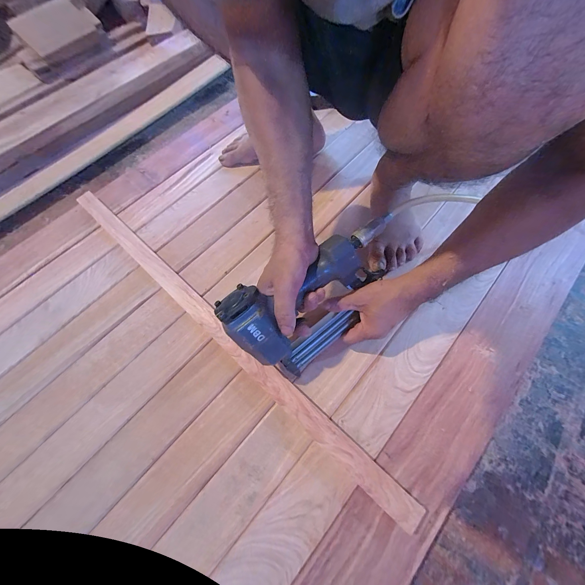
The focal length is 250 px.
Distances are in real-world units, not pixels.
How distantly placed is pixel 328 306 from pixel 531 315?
1.149ft

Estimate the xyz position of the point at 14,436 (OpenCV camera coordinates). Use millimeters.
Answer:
(-432, 224, 387)

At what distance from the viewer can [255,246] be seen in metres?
0.513

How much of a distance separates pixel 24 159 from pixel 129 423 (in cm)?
69.6

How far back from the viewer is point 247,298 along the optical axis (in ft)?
0.975

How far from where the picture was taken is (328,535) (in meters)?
0.319

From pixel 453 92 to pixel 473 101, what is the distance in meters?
0.016

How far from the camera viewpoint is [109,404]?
1.320 feet

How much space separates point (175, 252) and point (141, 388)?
0.859 ft

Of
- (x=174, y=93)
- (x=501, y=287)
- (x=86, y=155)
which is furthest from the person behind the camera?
(x=174, y=93)

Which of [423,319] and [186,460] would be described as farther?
[423,319]

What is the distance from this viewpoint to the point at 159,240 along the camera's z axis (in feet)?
1.760

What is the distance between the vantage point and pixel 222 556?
0.318 m

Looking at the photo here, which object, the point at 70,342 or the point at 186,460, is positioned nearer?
the point at 186,460

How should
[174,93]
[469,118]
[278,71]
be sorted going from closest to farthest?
1. [469,118]
2. [278,71]
3. [174,93]

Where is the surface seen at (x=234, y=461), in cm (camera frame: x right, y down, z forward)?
(-8.3, 24.4, 36.0)

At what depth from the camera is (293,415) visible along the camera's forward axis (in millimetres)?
363

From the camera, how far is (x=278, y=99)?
294mm

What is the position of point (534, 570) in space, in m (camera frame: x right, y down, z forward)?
(0.309, 0.354, 0.317)

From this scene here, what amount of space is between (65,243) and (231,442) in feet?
1.793

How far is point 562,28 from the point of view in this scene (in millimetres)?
116

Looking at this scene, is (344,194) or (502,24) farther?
(344,194)

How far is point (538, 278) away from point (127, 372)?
73.9 cm
